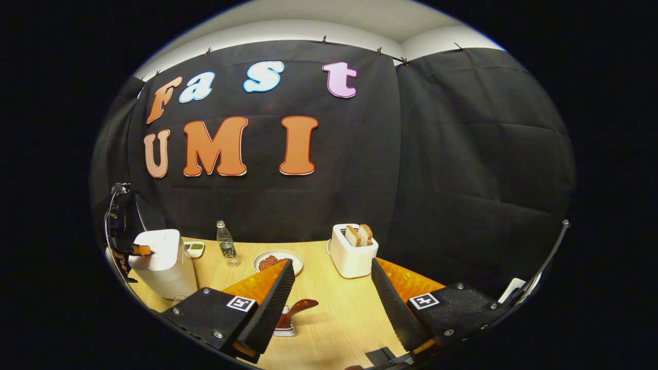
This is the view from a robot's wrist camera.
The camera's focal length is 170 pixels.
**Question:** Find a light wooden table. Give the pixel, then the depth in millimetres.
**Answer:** <334, 308>, 368 millimetres

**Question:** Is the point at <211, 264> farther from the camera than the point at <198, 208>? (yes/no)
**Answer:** no

